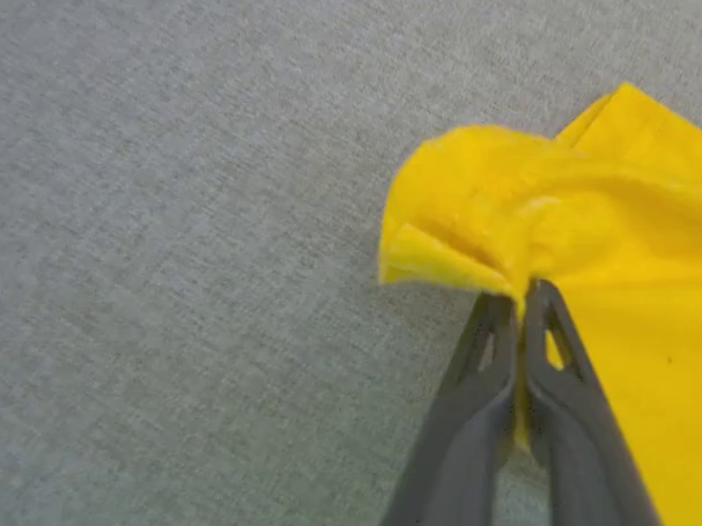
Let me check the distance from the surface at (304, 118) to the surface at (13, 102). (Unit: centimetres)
7.3 cm
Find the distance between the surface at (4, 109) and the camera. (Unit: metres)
0.167 m
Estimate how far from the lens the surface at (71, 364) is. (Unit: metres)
0.140 m
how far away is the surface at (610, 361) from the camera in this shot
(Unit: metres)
0.134 m
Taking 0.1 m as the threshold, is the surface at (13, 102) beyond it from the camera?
yes
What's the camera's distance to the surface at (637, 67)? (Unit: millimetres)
170 mm
